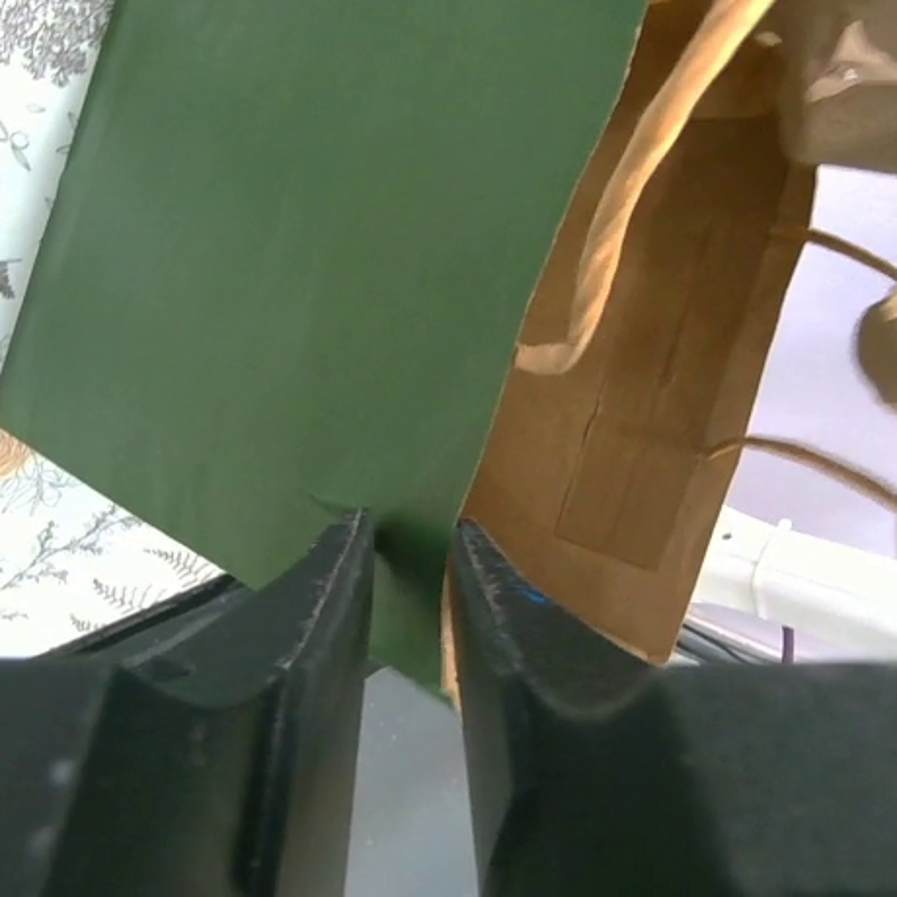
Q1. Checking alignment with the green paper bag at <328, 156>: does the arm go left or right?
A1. Left

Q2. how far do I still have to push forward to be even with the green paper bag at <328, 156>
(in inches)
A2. Roughly 3.7 in

